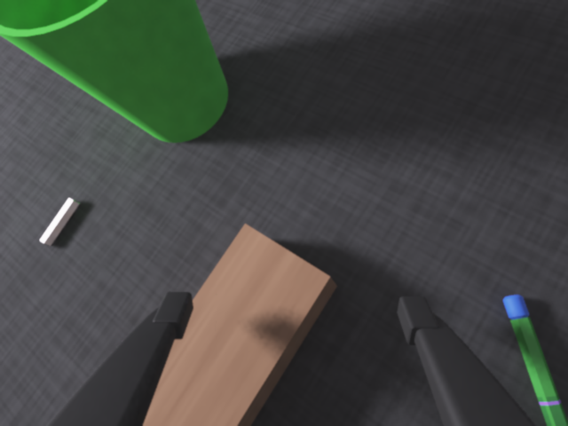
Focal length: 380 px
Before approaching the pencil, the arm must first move 4 inches to the right and 1 inch down.
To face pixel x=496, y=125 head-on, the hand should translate 4 inches to the right and 2 inches up.
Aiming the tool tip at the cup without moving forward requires 3 inches to the left and 3 inches up.
